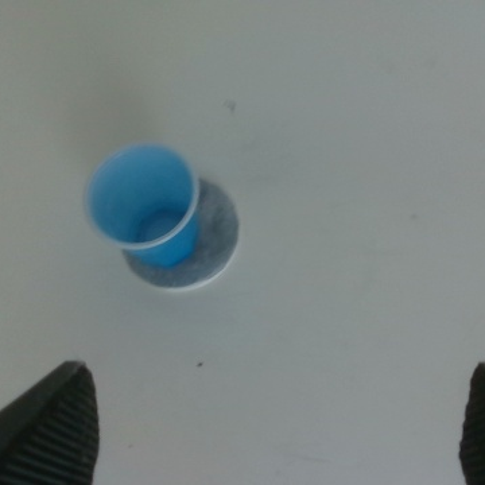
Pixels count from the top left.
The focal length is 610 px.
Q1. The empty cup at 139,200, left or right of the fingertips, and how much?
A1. left: 8.4cm

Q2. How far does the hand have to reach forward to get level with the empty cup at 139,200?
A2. 31.1cm

